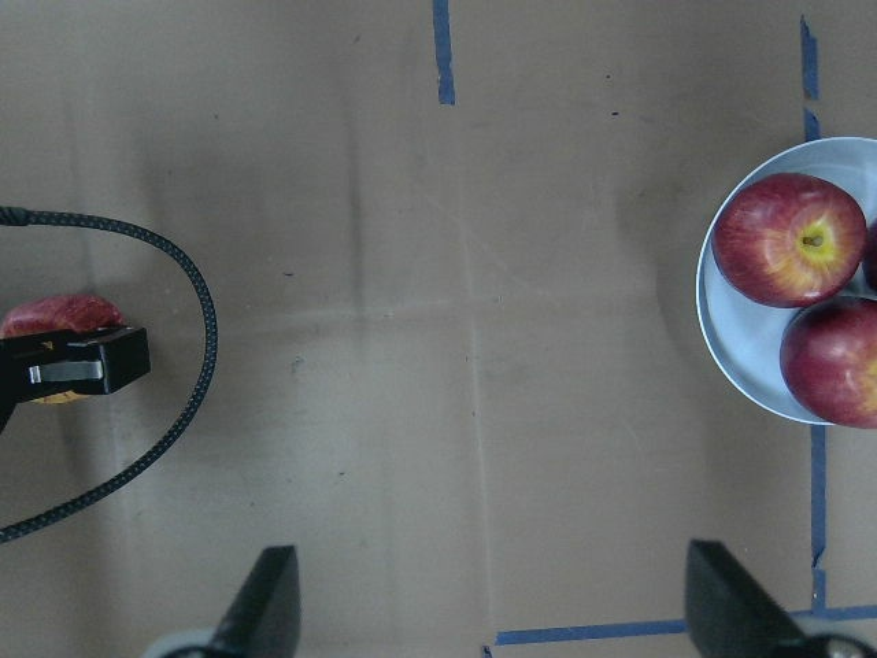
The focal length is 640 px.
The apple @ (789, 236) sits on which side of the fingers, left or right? right
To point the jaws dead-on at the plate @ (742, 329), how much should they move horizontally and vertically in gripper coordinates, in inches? 7.2in to the right, 1.1in up
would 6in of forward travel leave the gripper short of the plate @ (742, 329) yes
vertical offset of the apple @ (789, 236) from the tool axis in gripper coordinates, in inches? 3.4in up
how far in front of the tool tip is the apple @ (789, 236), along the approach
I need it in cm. 20.1cm
